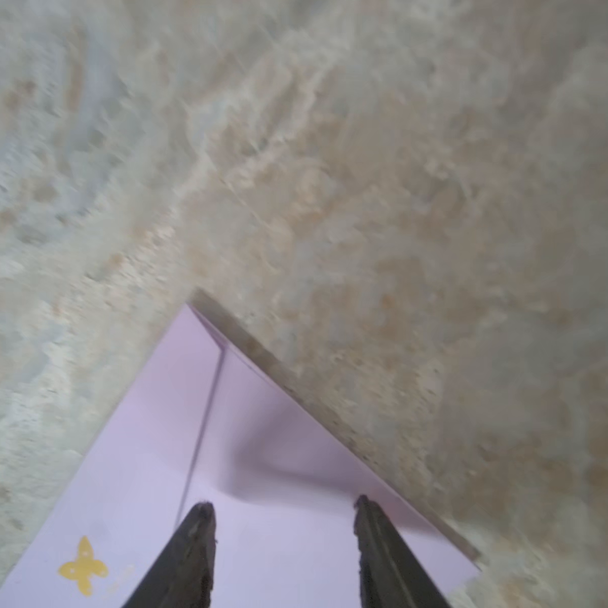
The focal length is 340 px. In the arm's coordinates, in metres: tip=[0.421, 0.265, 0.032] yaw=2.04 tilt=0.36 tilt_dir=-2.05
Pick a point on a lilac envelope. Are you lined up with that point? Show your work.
Lilac envelope: at (207, 433)
Going straight down, the gripper lands at: (294, 484)
Offset right in the image ≈ -0.029 m
Offset up in the image ≈ 0.013 m
Image right, in the arm's axes = (cos(yaw), sin(yaw)) = (cos(2.04), sin(2.04)) = (-0.452, 0.892)
Image up, in the arm's axes = (-sin(yaw), cos(yaw)) = (-0.892, -0.452)
Move = offset right × image right + offset up × image up = -0.029 × (-0.452, 0.892) + 0.013 × (-0.892, -0.452) = (0.002, -0.032) m
Goal = tip + move = (0.421, 0.265) + (0.002, -0.032) = (0.423, 0.233) m
Distance to move = √(0.002² + (-0.032)²) = 0.032 m
Lined up (within 0.02 m)? 0.032 ≥ 0.02, so no
